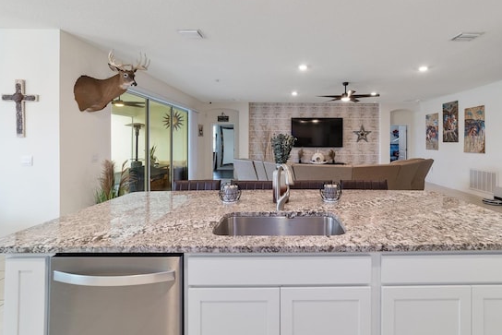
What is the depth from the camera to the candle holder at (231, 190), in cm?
171.9
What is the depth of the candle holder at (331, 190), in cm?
170.7
